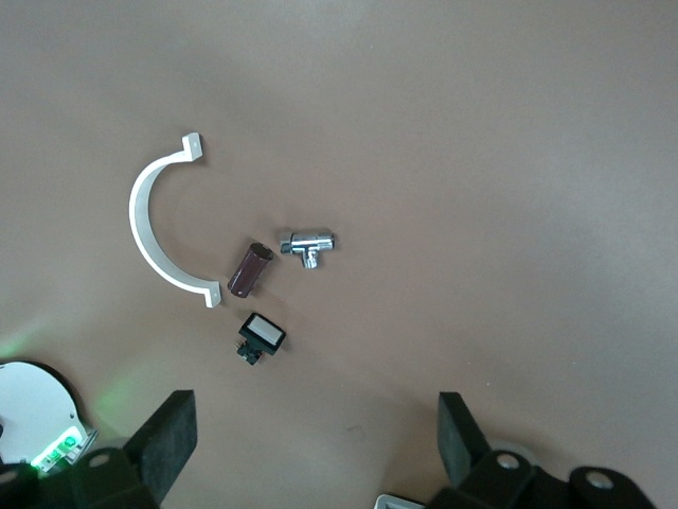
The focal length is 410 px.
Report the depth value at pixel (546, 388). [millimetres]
473
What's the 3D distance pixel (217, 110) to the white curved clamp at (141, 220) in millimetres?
159
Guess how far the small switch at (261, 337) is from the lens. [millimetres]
484
